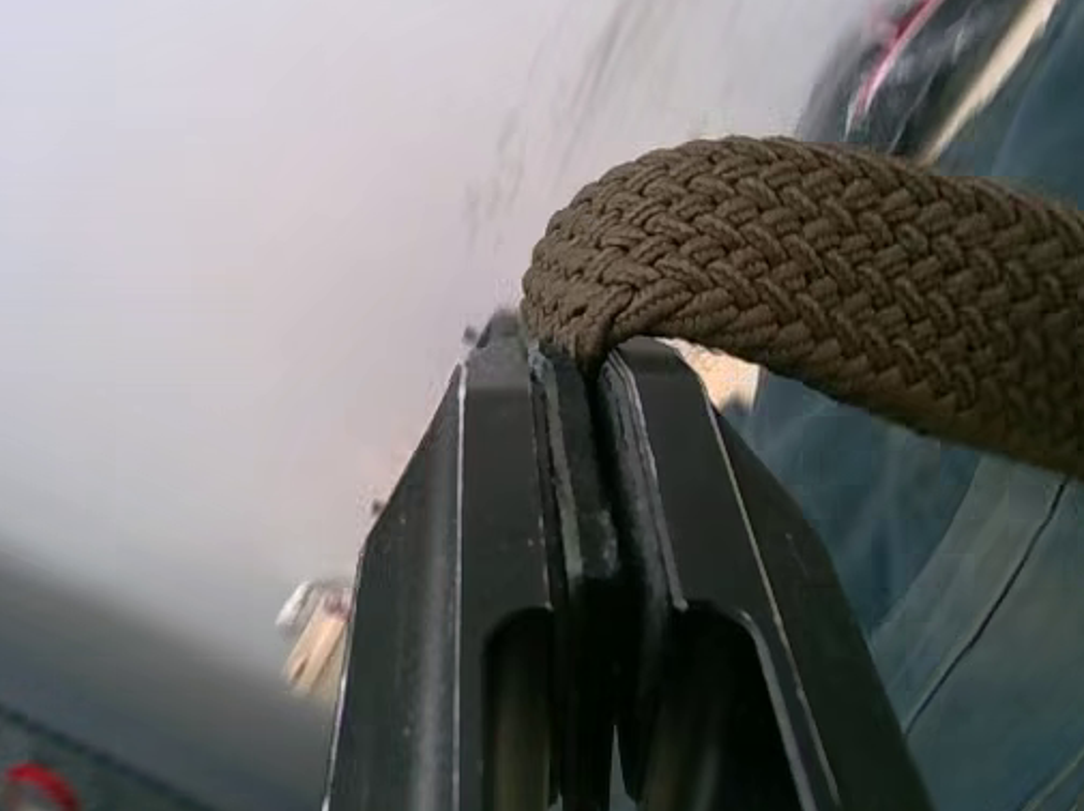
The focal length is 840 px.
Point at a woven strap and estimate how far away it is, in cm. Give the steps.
Position in the image: (1003, 320)
Opposite edges: (866, 407), (927, 170)
Size in the image = √((927 - 866)² + (407 - 170)²) = 245 px
Actual size ≈ 2.7 cm
Distance from the camera = focal length × actual size / size in the image = 840 × 2.7 / 245 = 9.3 cm
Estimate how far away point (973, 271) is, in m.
0.09
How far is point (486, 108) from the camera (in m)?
0.64
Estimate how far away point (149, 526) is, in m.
0.89
